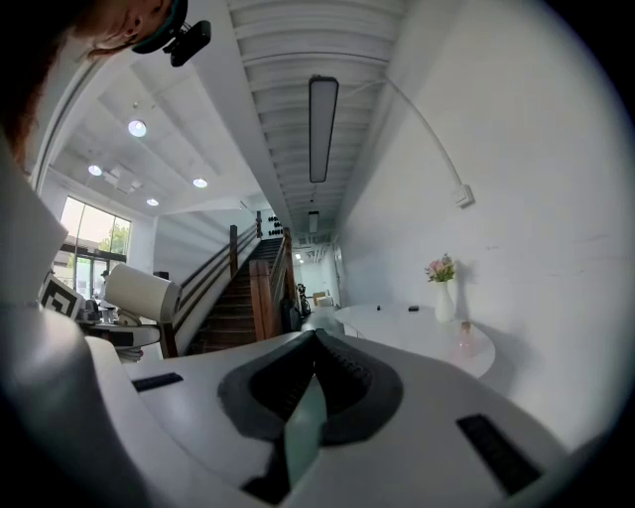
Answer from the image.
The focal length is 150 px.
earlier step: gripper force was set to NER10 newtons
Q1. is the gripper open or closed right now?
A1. it looks closed, with the finger tips meeting.

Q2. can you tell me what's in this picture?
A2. it's a wide fisheye view over a gripper in a white-walled room, with a staircase on the left, a white table holding a vase of flowers on the right, and part of a person's head at the top left.

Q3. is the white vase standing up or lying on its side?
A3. standing upright

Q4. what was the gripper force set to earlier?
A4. it was set to NER10 newtons.

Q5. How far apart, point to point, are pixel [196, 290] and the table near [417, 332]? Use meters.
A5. 2.83 metres

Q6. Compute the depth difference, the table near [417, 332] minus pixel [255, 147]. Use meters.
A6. -0.68 metres

